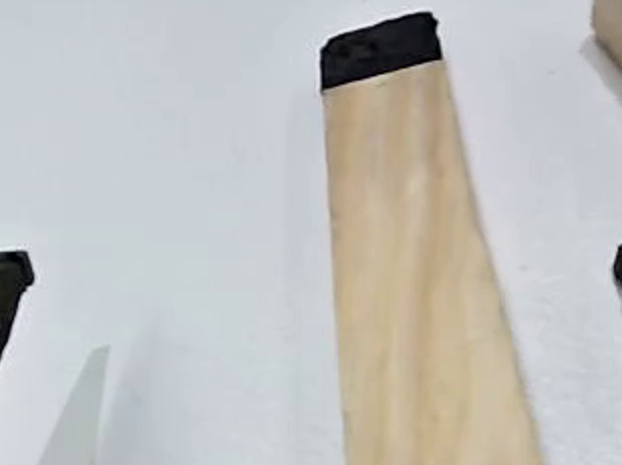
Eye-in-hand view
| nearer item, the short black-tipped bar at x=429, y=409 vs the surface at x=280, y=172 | The short black-tipped bar at x=429, y=409 |
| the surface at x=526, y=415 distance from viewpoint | 8.8 cm |
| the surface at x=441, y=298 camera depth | 10.1 cm |
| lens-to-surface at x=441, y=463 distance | 8.7 cm |
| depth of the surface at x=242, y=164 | 14.3 cm |
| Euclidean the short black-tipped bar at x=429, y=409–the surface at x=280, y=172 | 6.6 cm |
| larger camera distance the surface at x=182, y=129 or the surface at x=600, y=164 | The surface at x=182, y=129 |
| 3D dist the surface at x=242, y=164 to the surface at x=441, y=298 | 6.3 cm |
